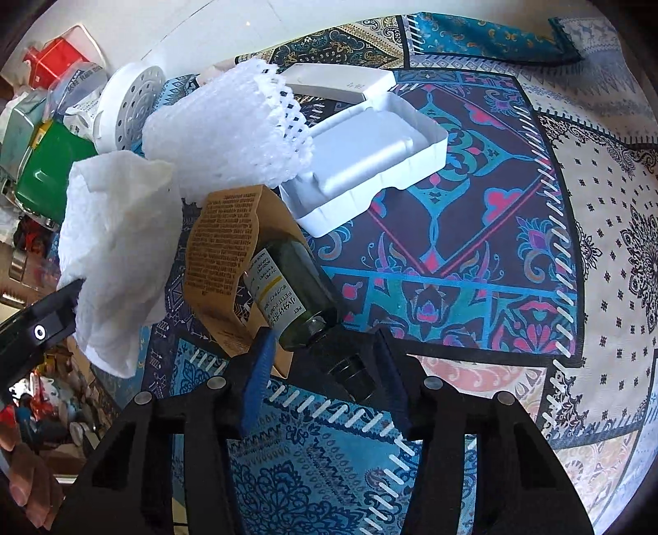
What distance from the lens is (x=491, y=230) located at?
4.92 inches

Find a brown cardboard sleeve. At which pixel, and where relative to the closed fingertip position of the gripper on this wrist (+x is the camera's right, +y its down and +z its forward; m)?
(222, 255), offset (-0.044, -0.044, -0.025)

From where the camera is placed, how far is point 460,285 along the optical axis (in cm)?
12.4

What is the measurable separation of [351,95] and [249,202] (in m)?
0.169

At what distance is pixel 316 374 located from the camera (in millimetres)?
137

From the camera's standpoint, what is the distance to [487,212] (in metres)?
0.129

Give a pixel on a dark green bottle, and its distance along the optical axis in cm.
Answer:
[296,288], 11.5 cm

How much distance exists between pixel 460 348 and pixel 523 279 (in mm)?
55

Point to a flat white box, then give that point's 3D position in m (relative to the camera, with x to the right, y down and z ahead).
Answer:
(337, 80), at (0.016, -0.191, 0.200)

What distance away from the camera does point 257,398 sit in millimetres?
80

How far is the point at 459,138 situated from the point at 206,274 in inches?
7.56

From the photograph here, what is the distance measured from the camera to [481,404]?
6.1 cm

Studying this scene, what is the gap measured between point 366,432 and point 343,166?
153 millimetres

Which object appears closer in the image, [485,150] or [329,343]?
[329,343]

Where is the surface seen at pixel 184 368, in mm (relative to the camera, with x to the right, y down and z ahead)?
(-112, 79, 175)

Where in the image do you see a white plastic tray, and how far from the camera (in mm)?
[370, 152], 140 mm

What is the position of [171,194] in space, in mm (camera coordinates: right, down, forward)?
(-57, -30, 80)

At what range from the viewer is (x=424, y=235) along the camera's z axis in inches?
5.53

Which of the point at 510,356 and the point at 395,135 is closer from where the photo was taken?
the point at 510,356

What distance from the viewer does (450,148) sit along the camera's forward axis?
0.498 feet

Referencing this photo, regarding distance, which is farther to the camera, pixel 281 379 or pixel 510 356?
pixel 281 379
